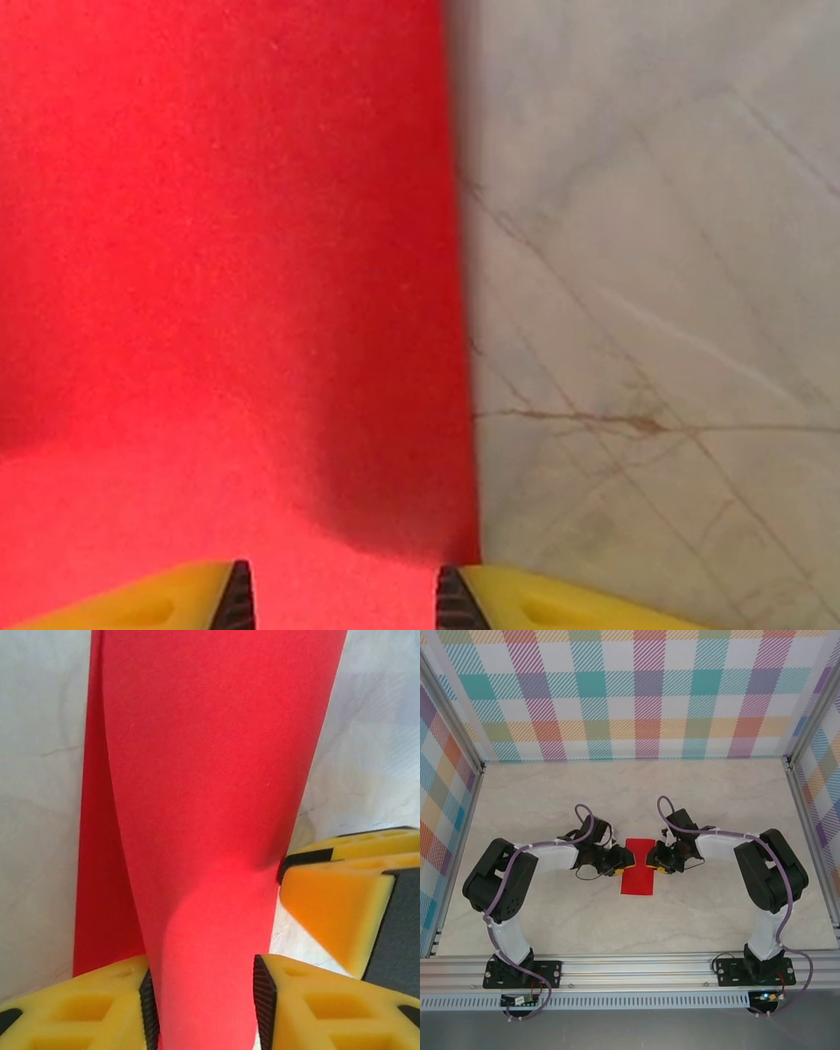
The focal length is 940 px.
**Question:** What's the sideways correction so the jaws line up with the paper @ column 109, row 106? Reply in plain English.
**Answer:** 2.4 centimetres to the left, roughly.

